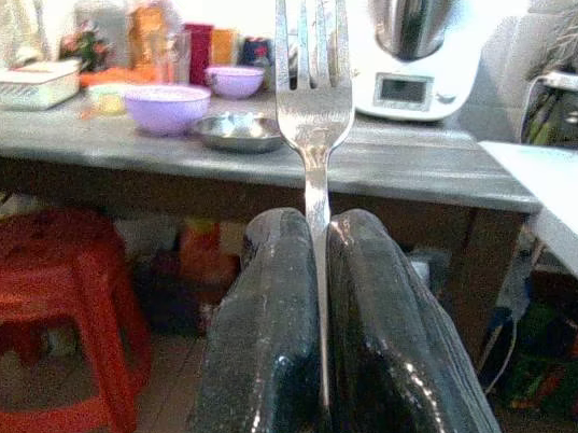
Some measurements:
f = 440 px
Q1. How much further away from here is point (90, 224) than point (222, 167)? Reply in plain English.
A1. Roughly 361 millimetres.

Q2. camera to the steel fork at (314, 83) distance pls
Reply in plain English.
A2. 126 millimetres or so.

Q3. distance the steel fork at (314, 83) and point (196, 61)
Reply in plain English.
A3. Best guess: 1093 millimetres.

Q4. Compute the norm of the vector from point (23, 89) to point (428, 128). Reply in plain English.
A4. Estimated: 781 millimetres.

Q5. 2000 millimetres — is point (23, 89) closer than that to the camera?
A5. yes

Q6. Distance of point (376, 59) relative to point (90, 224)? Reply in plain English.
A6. ~711 millimetres

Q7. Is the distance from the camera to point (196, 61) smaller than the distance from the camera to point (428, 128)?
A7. no

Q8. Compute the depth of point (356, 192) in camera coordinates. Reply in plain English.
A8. I'd estimate 572 millimetres.

